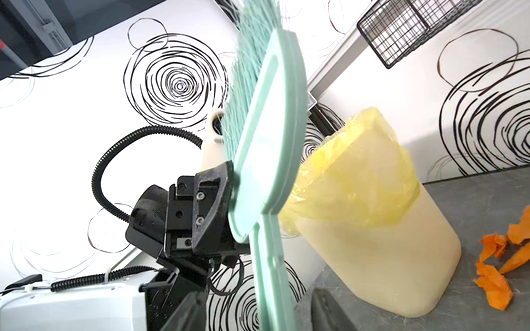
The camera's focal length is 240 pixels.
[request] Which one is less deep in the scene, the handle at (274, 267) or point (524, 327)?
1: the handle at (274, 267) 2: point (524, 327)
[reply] 1: the handle at (274, 267)
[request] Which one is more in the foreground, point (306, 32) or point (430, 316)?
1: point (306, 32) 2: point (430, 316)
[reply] 2: point (430, 316)
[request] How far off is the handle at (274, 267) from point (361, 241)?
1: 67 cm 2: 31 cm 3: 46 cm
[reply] 2: 31 cm
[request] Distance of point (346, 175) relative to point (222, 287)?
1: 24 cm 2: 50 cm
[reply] 2: 50 cm
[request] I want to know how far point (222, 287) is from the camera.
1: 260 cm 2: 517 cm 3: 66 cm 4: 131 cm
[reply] 3: 66 cm
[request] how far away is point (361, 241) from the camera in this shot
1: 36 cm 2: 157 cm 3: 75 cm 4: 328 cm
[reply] 1: 36 cm
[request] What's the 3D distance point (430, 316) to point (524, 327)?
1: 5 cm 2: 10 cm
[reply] 2: 10 cm
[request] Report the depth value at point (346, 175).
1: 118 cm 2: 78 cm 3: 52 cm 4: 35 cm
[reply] 4: 35 cm
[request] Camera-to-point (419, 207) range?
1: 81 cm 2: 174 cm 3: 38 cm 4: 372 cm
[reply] 3: 38 cm
